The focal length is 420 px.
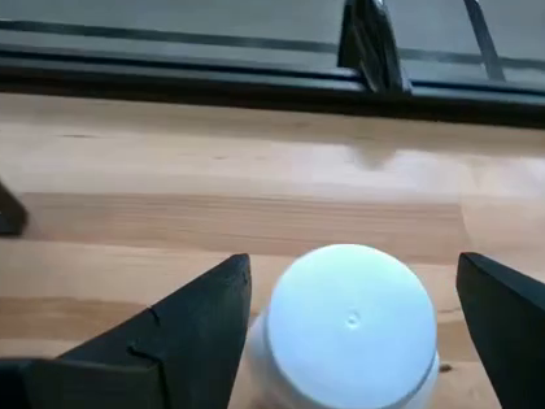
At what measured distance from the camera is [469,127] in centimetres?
23.1

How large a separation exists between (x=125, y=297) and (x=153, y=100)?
0.399 feet

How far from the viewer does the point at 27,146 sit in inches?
9.27

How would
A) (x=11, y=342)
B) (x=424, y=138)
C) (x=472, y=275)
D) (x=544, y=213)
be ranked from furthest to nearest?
1. (x=424, y=138)
2. (x=544, y=213)
3. (x=11, y=342)
4. (x=472, y=275)

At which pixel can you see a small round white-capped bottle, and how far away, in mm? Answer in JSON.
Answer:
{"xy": [351, 331], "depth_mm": 105}

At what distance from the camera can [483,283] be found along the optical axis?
86 mm

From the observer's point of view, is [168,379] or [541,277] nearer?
[168,379]

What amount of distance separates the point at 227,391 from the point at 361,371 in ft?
0.108

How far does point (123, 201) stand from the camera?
0.691 feet

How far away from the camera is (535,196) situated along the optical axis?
20.1 centimetres

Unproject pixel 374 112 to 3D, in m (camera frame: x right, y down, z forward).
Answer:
(0.060, -0.054, 0.242)

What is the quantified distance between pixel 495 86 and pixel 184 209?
193mm

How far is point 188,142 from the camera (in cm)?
23.3

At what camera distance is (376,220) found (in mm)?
198

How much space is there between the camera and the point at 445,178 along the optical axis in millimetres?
211

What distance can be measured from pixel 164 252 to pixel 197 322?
12.6 cm

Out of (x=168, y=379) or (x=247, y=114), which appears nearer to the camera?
(x=168, y=379)

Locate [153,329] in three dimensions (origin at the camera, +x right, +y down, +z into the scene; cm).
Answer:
(-1.8, 2.0, 6.9)
